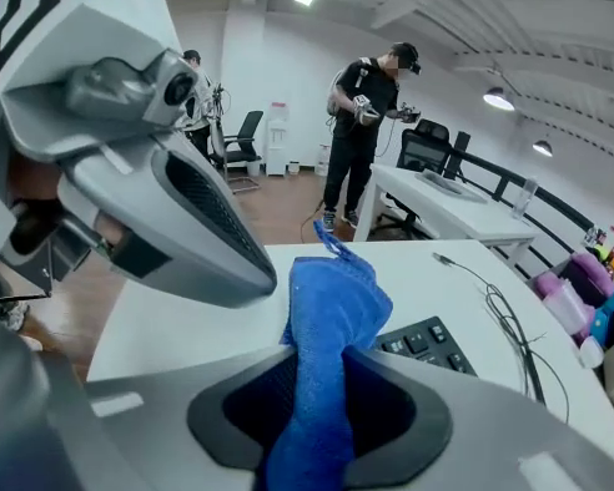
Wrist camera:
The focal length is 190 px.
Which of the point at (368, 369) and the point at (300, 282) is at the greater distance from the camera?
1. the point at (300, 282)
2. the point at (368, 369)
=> 1
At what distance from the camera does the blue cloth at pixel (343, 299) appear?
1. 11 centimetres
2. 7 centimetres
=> 1
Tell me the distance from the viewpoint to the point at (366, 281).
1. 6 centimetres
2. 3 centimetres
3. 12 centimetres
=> 3
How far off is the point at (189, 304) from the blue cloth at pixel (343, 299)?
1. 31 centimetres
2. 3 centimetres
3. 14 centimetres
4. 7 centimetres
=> 3
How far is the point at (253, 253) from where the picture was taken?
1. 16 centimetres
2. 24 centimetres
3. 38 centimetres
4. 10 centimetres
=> 4
